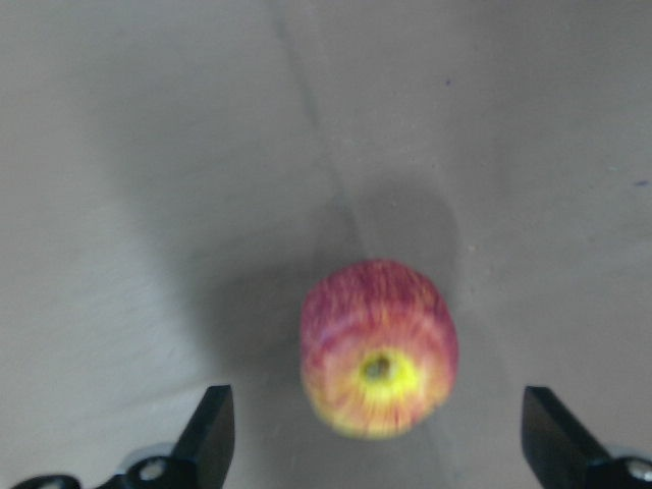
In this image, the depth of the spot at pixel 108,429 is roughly 9 inches.
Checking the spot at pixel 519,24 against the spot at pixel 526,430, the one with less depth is the spot at pixel 526,430.
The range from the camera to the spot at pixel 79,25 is 8 inches.
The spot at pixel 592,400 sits 9 inches from the camera.
